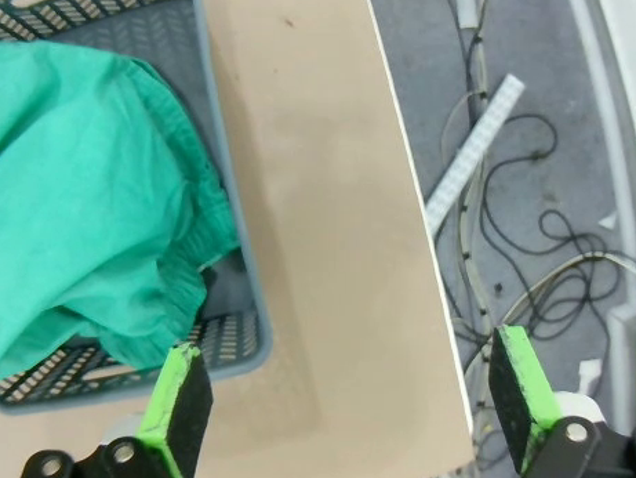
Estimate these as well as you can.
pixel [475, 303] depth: 1.41 m
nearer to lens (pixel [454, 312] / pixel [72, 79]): pixel [72, 79]
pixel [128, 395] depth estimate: 0.31 m
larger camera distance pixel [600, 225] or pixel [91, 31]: pixel [600, 225]
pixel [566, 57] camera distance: 1.37 m
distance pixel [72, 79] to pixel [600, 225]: 1.53 m
